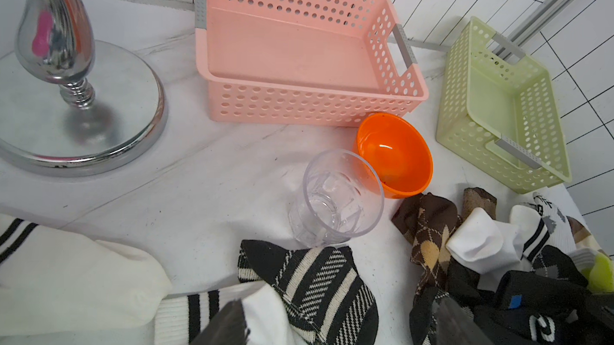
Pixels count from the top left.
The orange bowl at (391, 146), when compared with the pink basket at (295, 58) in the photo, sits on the right.
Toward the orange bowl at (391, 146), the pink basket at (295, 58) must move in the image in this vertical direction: down.
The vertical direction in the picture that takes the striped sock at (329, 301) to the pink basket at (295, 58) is up.
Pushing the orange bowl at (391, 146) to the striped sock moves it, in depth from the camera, closer
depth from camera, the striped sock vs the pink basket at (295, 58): closer
